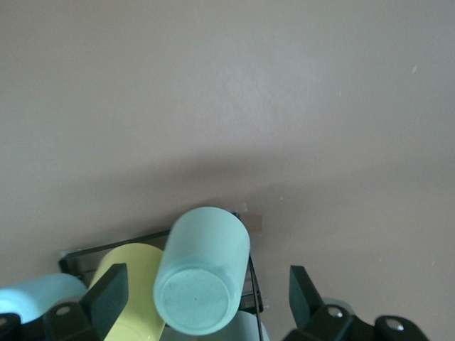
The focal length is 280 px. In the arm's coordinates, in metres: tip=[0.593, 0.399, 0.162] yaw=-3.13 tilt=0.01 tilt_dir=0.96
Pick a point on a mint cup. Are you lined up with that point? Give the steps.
Mint cup: pixel (202, 280)
Going straight down, the gripper lands at: (213, 253)
Error right in the image ≈ -0.006 m
Error up in the image ≈ -0.014 m
Image right, in the arm's axes = (cos(yaw), sin(yaw)) = (cos(-3.13), sin(-3.13)) = (-1.000, -0.012)
Image up, in the arm's axes = (-sin(yaw), cos(yaw)) = (0.012, -1.000)
Move = error right * image right + error up * image up = -0.006 * (-1.000, -0.012) + (-0.014) * (0.012, -1.000) = (0.006, 0.014) m
Target = tip + move = (0.593, 0.399) + (0.006, 0.014) = (0.599, 0.413) m
Distance to move = sqrt(0.006^2 + 0.014^2) = 0.015 m
Lined up (within 0.02 m)? 0.015 < 0.02, so yes
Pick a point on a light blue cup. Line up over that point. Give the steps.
Light blue cup: pixel (35, 295)
Going straight down, the gripper lands at: (213, 253)
Error right in the image ≈ -0.136 m
Error up in the image ≈ -0.038 m
Image right, in the arm's axes = (cos(yaw), sin(yaw)) = (cos(-3.13), sin(-3.13)) = (-1.000, -0.012)
Image up, in the arm's axes = (-sin(yaw), cos(yaw)) = (0.012, -1.000)
Move = error right * image right + error up * image up = -0.136 * (-1.000, -0.012) + (-0.038) * (0.012, -1.000) = (0.136, 0.040) m
Target = tip + move = (0.593, 0.399) + (0.136, 0.040) = (0.729, 0.439) m
Distance to move = sqrt(0.136^2 + 0.040^2) = 0.142 m
Lined up before the move (within 0.02 m)? 0.142 >= 0.02, so no
